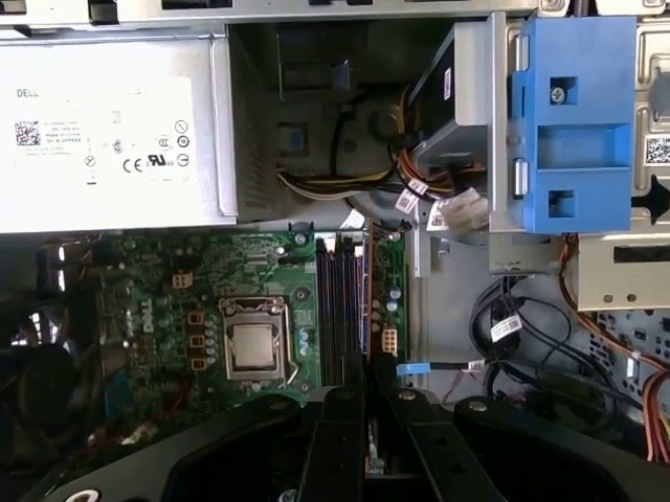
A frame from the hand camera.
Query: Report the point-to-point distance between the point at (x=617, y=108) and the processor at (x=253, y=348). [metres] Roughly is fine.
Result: 0.27
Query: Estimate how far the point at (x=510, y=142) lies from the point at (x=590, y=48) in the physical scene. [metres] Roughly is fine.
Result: 0.04
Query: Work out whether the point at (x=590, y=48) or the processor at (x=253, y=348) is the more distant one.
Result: processor at (x=253, y=348)
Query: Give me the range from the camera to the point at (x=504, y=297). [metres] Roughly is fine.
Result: 0.32
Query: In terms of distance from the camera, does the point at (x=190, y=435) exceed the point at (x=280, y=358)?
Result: No
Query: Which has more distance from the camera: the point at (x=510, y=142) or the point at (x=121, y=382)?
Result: point at (x=121, y=382)
